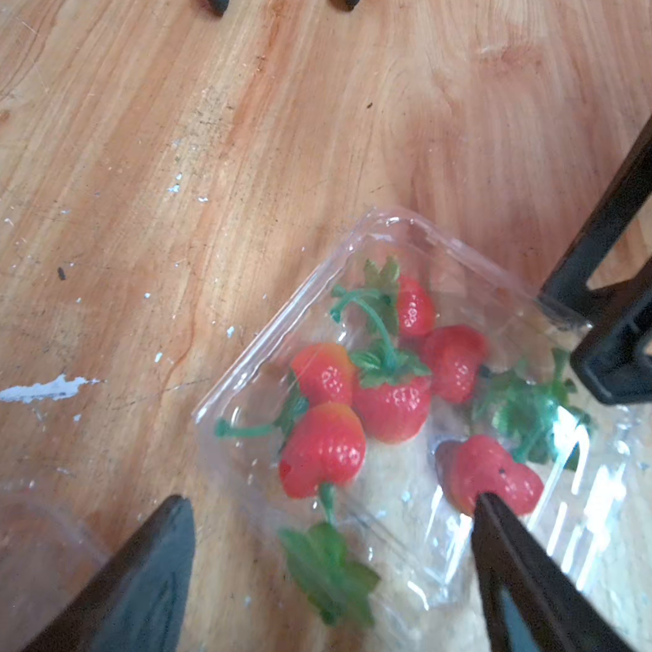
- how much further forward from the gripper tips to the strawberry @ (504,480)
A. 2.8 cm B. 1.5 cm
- A. 2.8 cm
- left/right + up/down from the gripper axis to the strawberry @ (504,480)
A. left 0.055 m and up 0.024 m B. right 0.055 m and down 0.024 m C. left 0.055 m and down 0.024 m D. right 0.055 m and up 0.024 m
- B. right 0.055 m and down 0.024 m
